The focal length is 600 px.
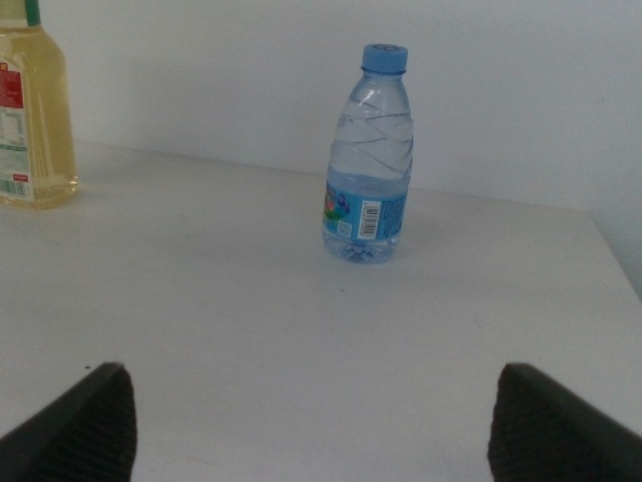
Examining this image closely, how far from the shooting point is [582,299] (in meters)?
0.49

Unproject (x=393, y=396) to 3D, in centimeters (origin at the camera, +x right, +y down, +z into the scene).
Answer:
(4.3, 9.3, 36.5)

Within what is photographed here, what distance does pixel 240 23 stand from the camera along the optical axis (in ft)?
1.93

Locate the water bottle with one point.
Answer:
(369, 154)

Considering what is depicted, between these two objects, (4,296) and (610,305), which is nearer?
(4,296)

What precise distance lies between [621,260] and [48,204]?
577 mm

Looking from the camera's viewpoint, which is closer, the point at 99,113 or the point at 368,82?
the point at 368,82

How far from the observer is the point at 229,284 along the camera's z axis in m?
0.45

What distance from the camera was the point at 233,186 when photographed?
2.007 feet

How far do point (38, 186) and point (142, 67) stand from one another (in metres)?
0.19

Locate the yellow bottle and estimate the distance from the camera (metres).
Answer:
(23, 113), 0.468 metres

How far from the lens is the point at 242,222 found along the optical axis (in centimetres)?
54.4

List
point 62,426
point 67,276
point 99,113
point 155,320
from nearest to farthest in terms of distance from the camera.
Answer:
point 62,426
point 155,320
point 67,276
point 99,113

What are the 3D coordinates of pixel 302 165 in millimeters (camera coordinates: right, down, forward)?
(-20, -82, 657)

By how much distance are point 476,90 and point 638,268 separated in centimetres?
26.4

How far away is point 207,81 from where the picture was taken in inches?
24.52

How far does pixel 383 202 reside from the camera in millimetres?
469

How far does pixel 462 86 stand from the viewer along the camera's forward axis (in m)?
0.59

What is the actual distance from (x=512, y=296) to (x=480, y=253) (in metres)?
0.07
